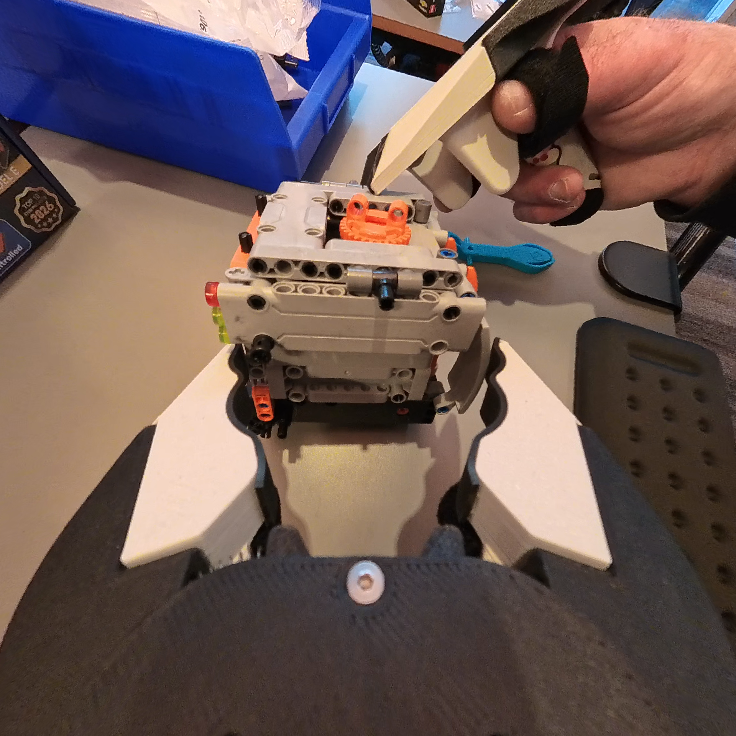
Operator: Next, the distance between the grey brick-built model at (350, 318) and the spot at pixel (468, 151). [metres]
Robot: 0.106
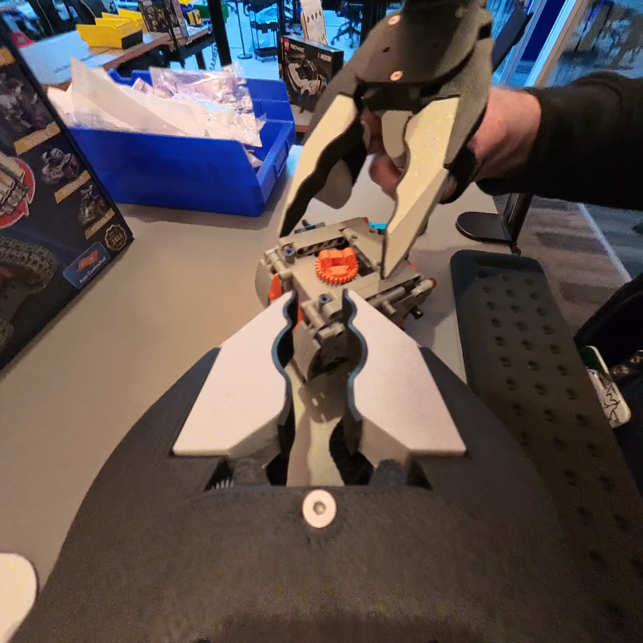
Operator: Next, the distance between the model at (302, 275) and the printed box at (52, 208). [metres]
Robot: 0.261
